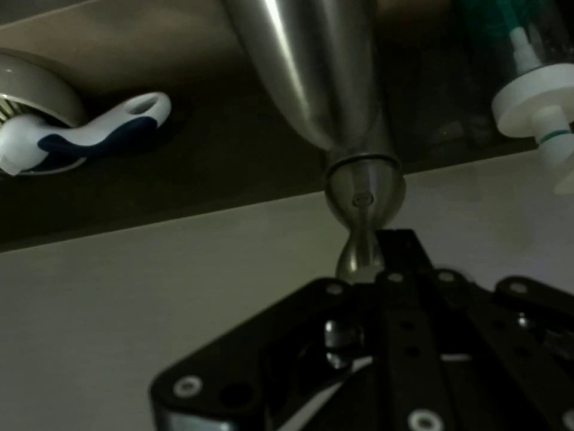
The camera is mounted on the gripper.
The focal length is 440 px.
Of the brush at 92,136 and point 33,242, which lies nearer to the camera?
the brush at 92,136

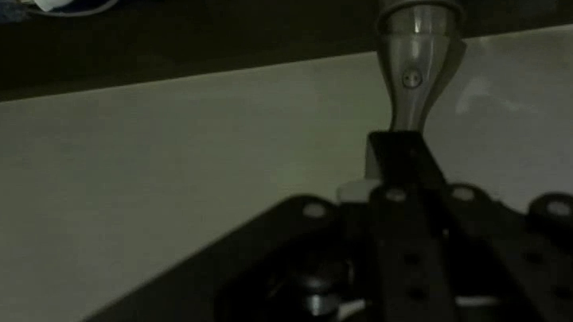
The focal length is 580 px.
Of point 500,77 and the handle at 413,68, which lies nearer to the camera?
the handle at 413,68

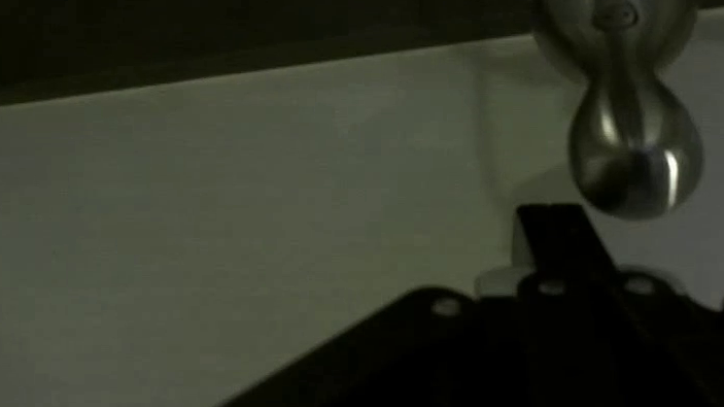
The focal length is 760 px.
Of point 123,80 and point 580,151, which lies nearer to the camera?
point 580,151

